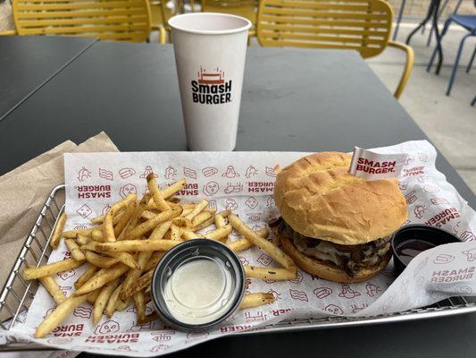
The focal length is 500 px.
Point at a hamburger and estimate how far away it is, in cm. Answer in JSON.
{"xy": [336, 218], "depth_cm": 41.9}
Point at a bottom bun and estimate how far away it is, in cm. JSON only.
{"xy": [329, 268], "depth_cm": 43.2}
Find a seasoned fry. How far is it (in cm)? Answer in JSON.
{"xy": [137, 245], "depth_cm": 40.8}
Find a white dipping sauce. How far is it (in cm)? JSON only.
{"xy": [198, 292], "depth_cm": 39.9}
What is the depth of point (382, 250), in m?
0.438
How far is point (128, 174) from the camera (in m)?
0.505
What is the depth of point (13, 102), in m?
0.604
